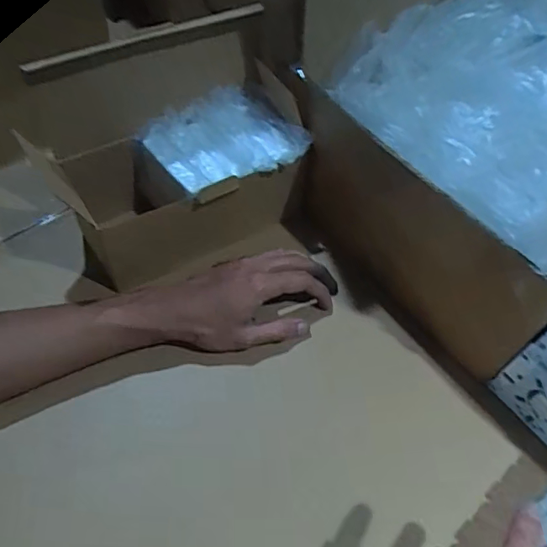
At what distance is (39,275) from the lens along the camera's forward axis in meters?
0.51

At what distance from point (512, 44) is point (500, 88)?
2.34 inches

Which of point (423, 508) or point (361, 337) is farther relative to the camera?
point (361, 337)

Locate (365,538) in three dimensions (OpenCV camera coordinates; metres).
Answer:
(0.070, 0.201, 0.393)

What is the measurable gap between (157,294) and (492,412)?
31.4 cm

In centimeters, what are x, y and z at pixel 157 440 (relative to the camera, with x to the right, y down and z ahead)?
(-9.5, 13.7, 42.9)

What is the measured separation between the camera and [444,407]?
454 mm

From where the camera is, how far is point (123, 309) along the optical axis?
1.439 ft

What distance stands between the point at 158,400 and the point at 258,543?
5.50 inches

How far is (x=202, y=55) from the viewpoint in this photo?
0.46 metres

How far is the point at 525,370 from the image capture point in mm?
425

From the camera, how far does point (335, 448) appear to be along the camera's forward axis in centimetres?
43.0

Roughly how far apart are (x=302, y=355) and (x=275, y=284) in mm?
71

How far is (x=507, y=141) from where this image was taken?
1.489 ft

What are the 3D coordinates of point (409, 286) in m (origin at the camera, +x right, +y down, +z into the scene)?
(0.136, 0.013, 0.519)

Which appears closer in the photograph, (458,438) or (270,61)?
(458,438)

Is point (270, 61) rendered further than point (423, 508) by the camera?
Yes

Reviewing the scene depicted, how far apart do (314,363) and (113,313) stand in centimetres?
18.0

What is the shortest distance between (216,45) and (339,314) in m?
0.27

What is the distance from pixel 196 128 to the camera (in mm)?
498

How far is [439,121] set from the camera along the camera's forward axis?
17.32 inches
